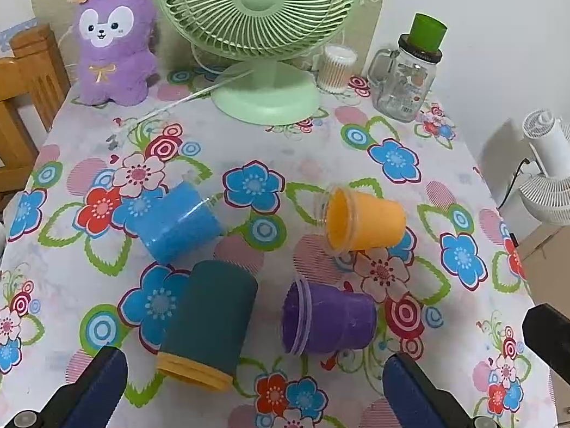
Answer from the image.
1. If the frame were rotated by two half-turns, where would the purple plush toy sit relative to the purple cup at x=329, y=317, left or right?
Left.
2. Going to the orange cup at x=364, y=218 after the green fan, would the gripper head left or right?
Right.
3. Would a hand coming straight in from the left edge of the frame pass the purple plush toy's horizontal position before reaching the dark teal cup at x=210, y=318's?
Yes.
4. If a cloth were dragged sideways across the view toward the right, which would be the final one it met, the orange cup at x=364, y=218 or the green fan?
The orange cup.
